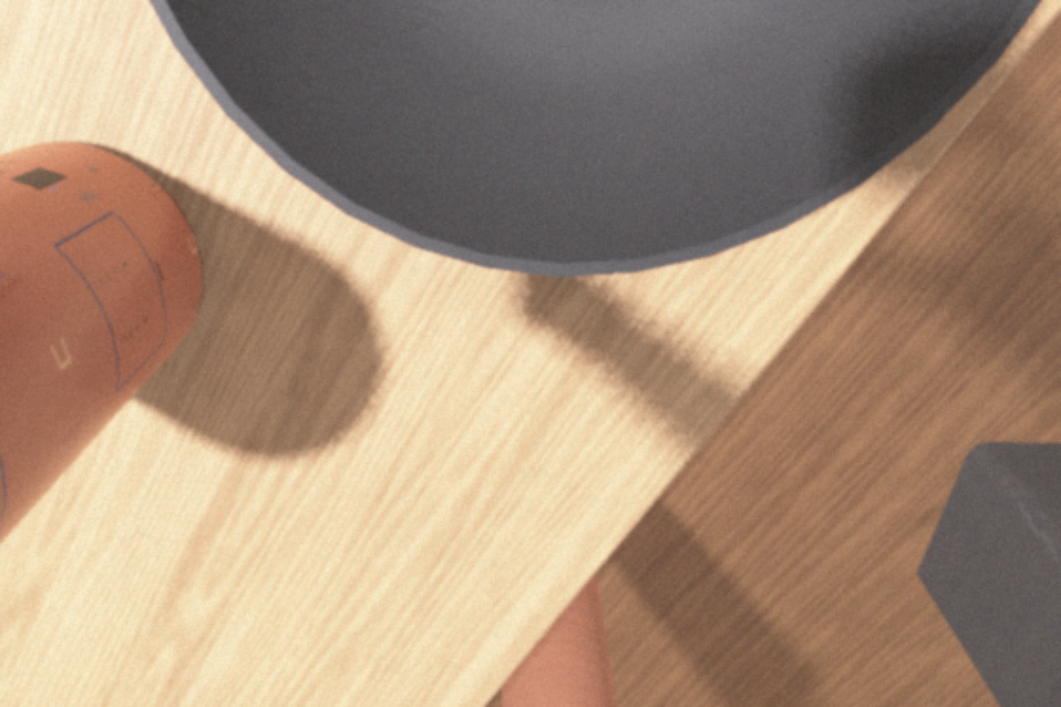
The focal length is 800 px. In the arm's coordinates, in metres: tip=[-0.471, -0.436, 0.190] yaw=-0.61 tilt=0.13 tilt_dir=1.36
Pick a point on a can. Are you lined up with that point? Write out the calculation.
Can: at (16, 311)
Where the gripper would land: (484, 204)
Gap right in the picture ≈ -0.081 m
Gap up in the picture ≈ -0.009 m
Picture right, in the arm's axes = (cos(yaw), sin(yaw)) = (cos(-0.61), sin(-0.61)) = (0.820, -0.573)
Picture up, in the arm's axes = (-sin(yaw), cos(yaw)) = (0.573, 0.820)
Move = gap right × picture right + gap up × picture up = -0.081 × (0.820, -0.573) + (-0.009) × (0.573, 0.820) = (-0.072, 0.039) m
Goal = tip + move = (-0.471, -0.436) + (-0.072, 0.039) = (-0.543, -0.397) m
Length of the move = √((-0.072)² + 0.039²) = 0.082 m
Lined up (within 0.02 m)? 0.082 ≥ 0.02, so no
